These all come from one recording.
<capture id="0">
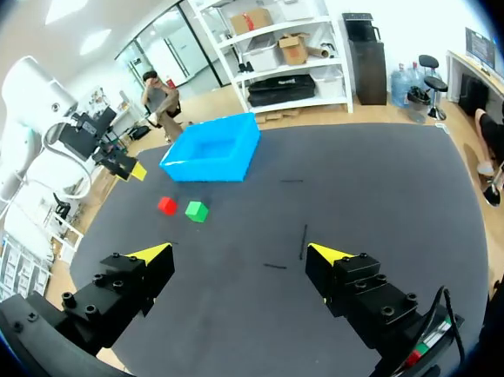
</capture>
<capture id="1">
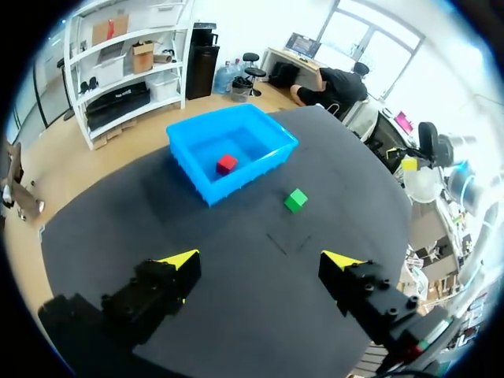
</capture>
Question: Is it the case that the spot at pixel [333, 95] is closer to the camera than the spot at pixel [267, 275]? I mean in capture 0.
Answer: No

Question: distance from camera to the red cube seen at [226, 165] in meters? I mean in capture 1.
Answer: Roughly 0.305 meters

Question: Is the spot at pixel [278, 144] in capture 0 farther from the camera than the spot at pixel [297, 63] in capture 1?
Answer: No

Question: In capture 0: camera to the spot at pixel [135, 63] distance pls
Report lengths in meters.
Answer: Roughly 3.132 meters

